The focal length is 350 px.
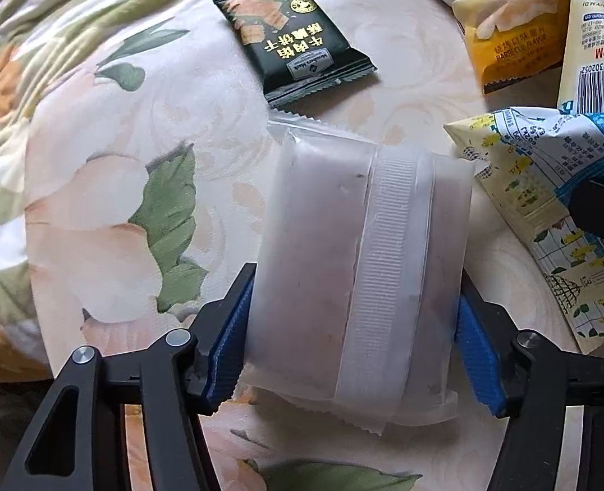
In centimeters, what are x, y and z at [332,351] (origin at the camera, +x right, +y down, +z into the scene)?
(0.8, 2.9, 9.3)

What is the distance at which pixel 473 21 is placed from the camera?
0.137 m

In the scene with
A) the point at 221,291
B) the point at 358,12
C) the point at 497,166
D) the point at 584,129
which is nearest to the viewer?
the point at 584,129

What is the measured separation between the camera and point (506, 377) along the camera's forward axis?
66 millimetres

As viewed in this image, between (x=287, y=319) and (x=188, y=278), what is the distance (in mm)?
57

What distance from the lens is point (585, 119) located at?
7.1 centimetres

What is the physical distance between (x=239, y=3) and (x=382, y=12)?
0.081 m

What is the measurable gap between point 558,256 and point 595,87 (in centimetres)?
6.8

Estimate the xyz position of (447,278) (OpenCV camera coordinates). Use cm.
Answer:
(4.1, 1.0, 9.3)

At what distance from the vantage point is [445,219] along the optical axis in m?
0.092

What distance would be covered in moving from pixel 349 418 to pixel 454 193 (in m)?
0.085

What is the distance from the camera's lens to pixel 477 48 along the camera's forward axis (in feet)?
0.447

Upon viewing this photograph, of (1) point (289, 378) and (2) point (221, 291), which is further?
(2) point (221, 291)

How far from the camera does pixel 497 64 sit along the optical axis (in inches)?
5.01

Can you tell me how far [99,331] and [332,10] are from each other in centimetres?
19.9

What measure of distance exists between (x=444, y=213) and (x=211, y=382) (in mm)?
76

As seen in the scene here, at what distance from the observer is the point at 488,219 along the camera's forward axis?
0.130 meters

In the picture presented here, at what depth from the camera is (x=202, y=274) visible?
0.134 metres

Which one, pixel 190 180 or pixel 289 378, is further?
pixel 190 180

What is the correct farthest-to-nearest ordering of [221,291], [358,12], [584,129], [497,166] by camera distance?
[358,12] > [221,291] > [497,166] > [584,129]

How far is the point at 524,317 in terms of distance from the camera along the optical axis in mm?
120

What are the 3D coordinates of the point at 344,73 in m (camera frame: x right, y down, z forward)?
(0.018, -0.078, 0.143)

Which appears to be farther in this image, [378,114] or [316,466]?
[378,114]
